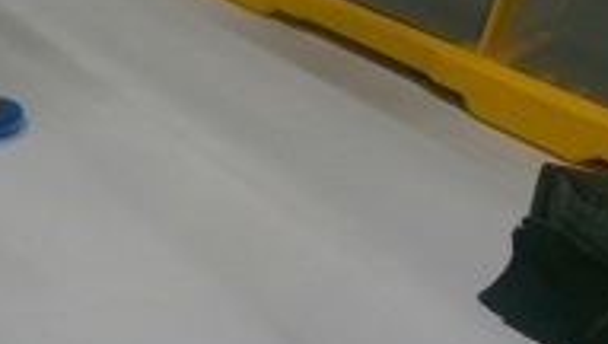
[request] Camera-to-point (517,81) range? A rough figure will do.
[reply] About 343 millimetres.
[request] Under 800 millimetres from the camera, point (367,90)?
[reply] Yes.
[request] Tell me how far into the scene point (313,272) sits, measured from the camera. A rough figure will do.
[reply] About 244 millimetres.
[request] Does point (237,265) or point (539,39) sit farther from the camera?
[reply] Point (539,39).
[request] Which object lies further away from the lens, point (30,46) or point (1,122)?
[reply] Point (30,46).
